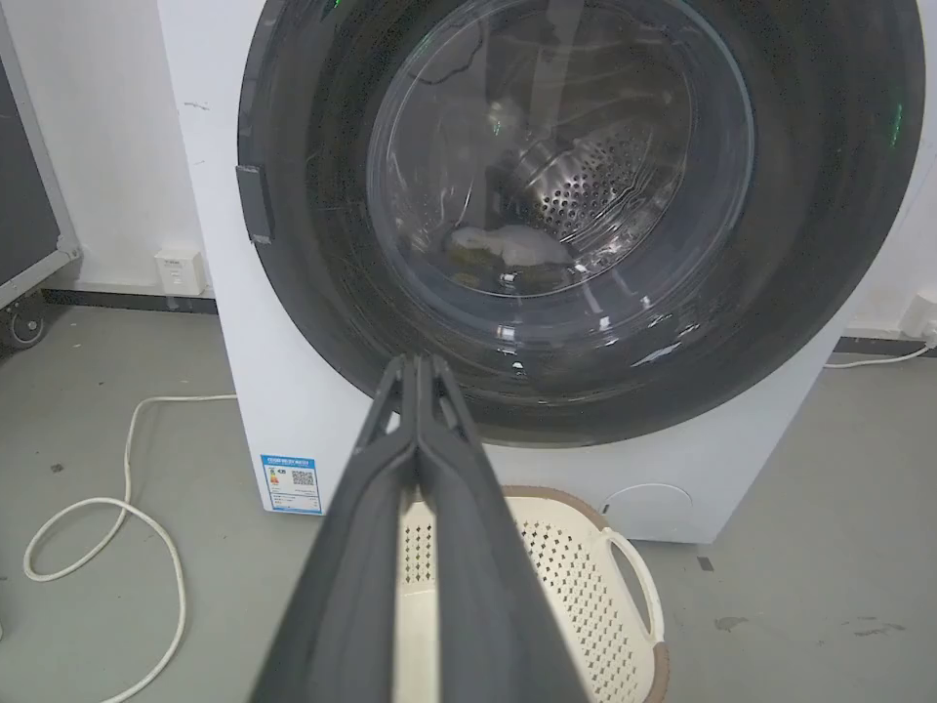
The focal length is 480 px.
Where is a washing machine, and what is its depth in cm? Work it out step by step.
Position in the image: (559, 191)
Opposite edges: (210, 271), (866, 271)
Size in the image = 866 − 210 = 656 px
Actual size ≈ 57.2 cm
Depth = focal length × actual size ÷ size in the image = 480 × 57.2 ÷ 656 = 41.9 cm
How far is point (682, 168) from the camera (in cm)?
41.0
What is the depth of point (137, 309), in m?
1.173
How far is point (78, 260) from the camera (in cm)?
112.2
